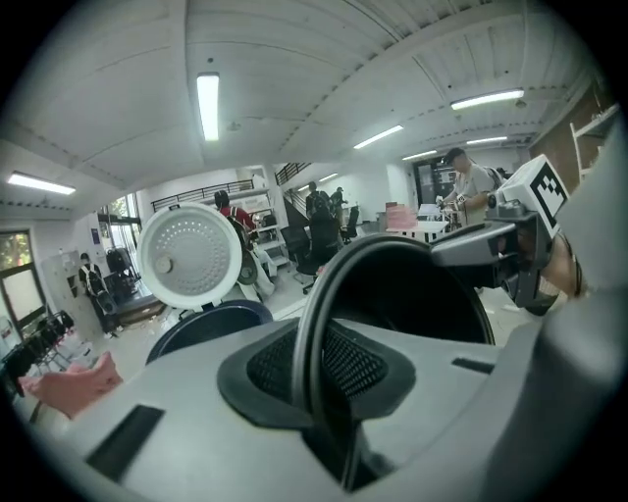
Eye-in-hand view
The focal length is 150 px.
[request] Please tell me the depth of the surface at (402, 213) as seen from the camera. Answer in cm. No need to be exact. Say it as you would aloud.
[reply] One hundred eighty-eight centimetres.
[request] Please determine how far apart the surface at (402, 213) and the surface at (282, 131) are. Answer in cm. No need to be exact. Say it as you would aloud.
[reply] Two hundred sixty-five centimetres.
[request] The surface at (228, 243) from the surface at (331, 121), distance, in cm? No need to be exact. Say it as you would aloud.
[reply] Three hundred twenty centimetres.
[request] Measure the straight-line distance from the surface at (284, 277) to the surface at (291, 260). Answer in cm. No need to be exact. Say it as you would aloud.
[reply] Forty-nine centimetres.
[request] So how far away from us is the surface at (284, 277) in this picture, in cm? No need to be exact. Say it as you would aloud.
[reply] Two hundred eighty-two centimetres.
